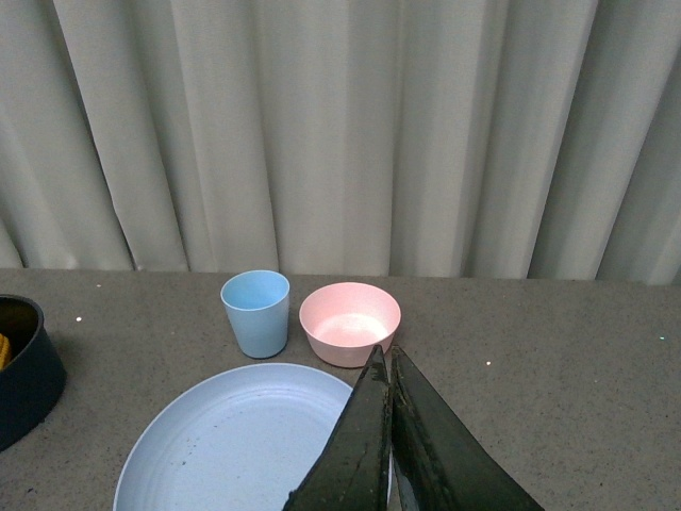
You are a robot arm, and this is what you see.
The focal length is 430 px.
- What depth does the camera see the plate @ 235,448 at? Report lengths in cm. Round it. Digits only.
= 39
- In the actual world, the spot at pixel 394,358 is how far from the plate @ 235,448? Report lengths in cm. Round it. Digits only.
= 35
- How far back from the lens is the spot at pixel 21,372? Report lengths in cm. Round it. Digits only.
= 39
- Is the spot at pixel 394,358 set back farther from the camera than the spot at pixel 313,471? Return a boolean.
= true
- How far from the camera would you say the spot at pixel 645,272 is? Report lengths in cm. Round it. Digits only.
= 63
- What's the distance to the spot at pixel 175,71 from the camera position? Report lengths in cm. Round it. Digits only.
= 52
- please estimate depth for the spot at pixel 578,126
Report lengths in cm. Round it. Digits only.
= 56
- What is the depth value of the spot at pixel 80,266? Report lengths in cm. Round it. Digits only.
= 67
